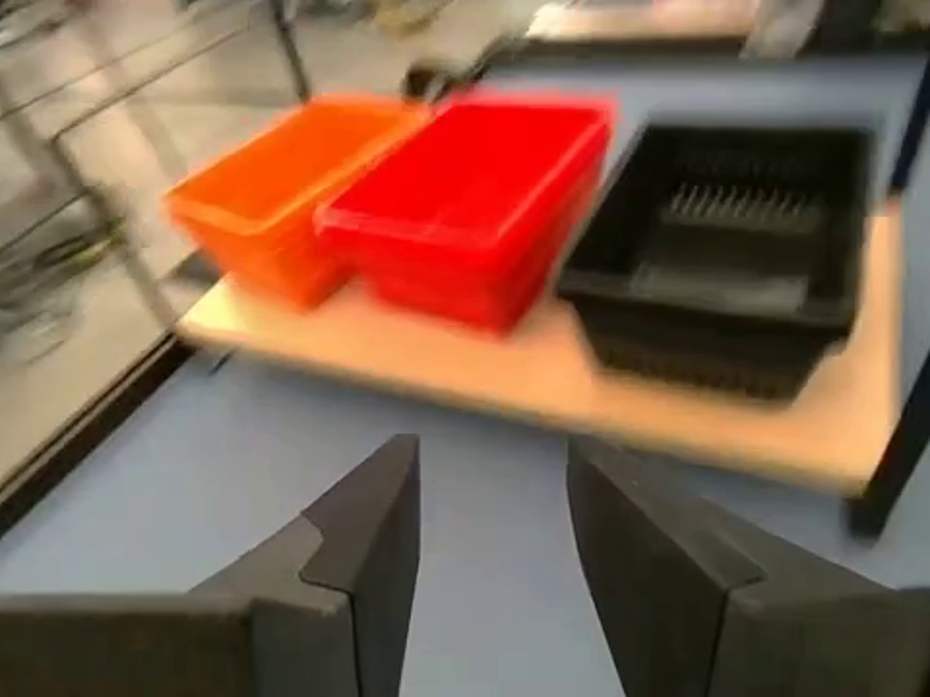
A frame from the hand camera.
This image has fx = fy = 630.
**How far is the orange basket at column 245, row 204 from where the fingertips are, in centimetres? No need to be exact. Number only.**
38

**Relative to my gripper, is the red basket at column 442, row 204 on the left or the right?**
left

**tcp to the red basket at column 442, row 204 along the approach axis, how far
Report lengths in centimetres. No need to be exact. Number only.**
32

